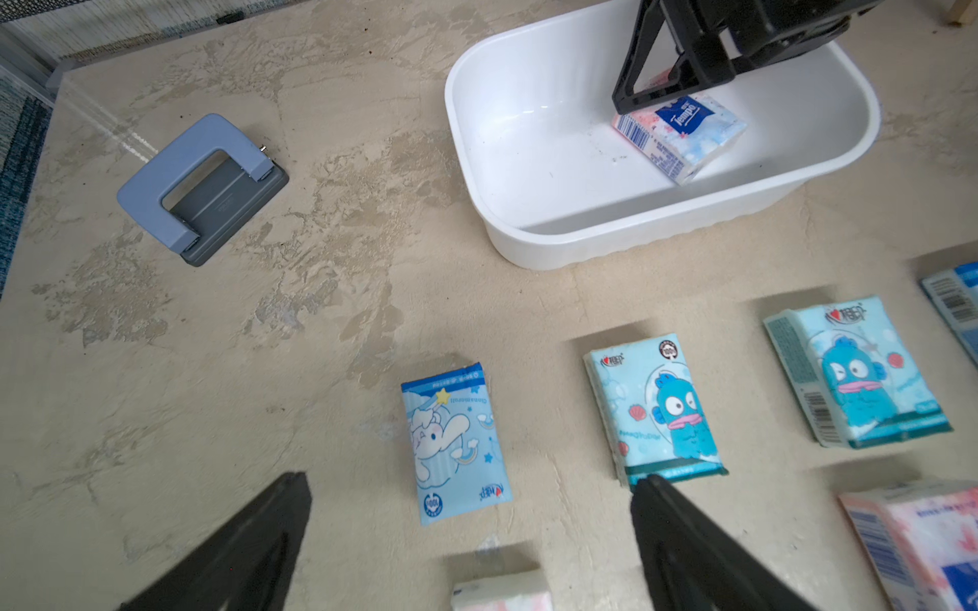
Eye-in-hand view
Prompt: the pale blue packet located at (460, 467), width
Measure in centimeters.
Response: Approximately 4.7cm.

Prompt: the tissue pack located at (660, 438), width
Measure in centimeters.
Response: Approximately 5.2cm.

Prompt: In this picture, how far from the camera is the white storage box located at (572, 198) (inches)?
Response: Approximately 10.3in.

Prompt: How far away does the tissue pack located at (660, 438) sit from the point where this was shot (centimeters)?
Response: Approximately 18.2cm.

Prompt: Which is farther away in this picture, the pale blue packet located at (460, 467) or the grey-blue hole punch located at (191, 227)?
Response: The grey-blue hole punch.

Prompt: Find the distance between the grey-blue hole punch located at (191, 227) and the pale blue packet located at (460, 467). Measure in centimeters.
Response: Approximately 27.4cm.

